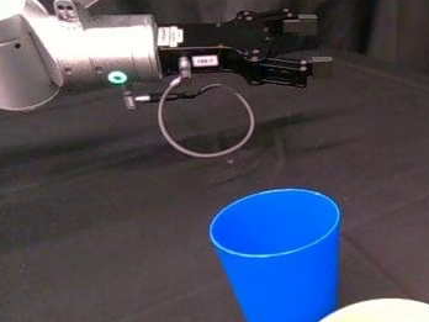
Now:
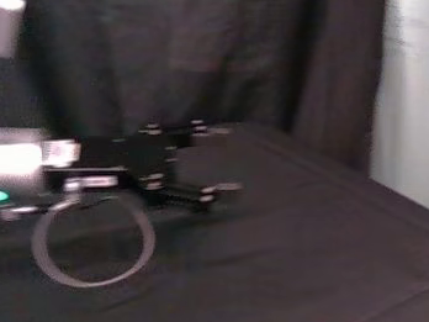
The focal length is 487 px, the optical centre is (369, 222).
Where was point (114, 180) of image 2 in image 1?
[218, 59]
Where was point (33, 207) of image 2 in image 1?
[149, 96]
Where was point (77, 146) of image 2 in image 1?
[185, 31]
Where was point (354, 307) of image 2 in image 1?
out of view
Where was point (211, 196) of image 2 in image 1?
[307, 68]
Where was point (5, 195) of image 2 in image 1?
[130, 76]
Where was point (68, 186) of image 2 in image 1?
[181, 64]
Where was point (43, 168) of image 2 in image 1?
[159, 48]
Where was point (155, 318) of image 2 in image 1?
[264, 188]
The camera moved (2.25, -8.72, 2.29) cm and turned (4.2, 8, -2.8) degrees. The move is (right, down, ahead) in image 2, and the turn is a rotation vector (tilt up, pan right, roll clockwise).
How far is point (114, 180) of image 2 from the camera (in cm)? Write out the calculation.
In image 1: (218, 59)
Lens distortion: small
Corrected for the turn = (218, 59) rotated by (-4.2, -8, 2.8) degrees = (152, 81)
Shift in y = 81 − 180 = -99 px
Pixels from centre = 81 − 222 = -141 px
Depth = (focal length × move down − pixels from centre × move ahead) / shift = (487 × (-8.72) − (-141) × 2.29) / (-99) = (-4246.64 − (-322.89)) / (-99) = -3923.75 / (-99) = 39.6 cm
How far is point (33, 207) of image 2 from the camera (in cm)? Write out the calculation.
In image 1: (149, 96)
Lens distortion: too large to triangulate
Depth by eye ≈ 41.9 cm
